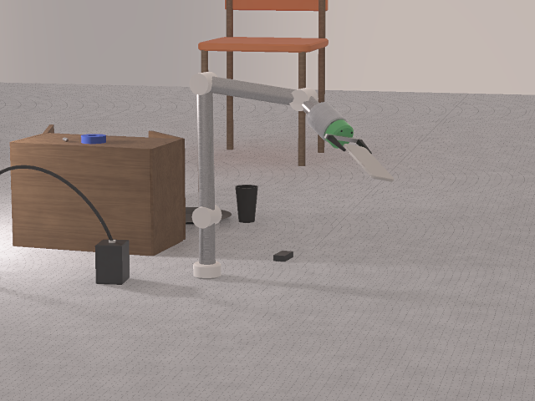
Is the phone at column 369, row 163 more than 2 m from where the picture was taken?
Yes.
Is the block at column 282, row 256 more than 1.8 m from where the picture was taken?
Yes.
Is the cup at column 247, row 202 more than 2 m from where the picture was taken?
Yes.
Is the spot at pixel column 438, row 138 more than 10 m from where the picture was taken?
No.
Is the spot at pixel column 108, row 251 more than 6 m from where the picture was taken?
No.
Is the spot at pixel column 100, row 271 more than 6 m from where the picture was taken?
No.
